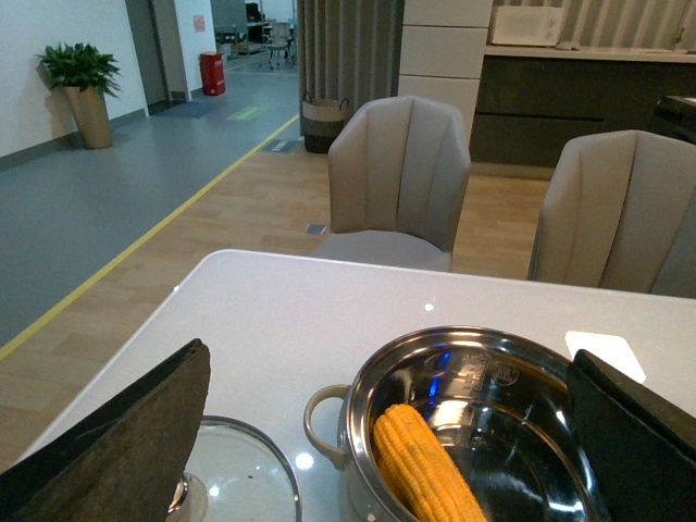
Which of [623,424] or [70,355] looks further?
[70,355]

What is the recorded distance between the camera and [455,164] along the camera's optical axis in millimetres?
1163

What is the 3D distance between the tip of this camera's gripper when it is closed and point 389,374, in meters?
0.32

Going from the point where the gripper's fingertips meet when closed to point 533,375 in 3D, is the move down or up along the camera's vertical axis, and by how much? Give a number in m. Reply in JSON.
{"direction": "down", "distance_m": 0.083}

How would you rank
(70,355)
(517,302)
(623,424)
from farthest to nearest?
(70,355) > (517,302) > (623,424)

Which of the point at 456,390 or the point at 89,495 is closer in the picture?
the point at 89,495

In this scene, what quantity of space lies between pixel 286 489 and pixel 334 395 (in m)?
0.12

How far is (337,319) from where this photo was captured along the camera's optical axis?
69.6 cm

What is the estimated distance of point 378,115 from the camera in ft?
4.02

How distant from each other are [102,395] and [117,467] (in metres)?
0.57

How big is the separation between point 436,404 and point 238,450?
0.22m

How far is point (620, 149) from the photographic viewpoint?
3.087ft

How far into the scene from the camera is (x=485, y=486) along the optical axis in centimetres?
40.9

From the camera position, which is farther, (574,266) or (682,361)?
(574,266)

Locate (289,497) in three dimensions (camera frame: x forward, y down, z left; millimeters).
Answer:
(426, 227, 57)

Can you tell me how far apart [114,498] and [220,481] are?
427 mm

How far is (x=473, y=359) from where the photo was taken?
1.423 feet

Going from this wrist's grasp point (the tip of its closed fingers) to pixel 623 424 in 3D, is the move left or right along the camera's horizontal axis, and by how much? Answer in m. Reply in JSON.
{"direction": "right", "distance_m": 0.043}

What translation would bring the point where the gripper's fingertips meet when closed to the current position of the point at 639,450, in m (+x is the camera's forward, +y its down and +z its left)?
(-0.024, 0.012, -0.044)

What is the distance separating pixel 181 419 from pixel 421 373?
369mm

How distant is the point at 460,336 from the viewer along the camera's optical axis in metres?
0.43

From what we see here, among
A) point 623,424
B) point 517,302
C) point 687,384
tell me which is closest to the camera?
point 623,424

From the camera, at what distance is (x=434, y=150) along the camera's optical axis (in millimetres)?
1206

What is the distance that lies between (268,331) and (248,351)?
0.176 ft

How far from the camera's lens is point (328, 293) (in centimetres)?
76.2

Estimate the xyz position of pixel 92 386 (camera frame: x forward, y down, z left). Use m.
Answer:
(0.557, 0.154, 0.330)

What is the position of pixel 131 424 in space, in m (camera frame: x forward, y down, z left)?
(0.070, 0.026, 0.035)
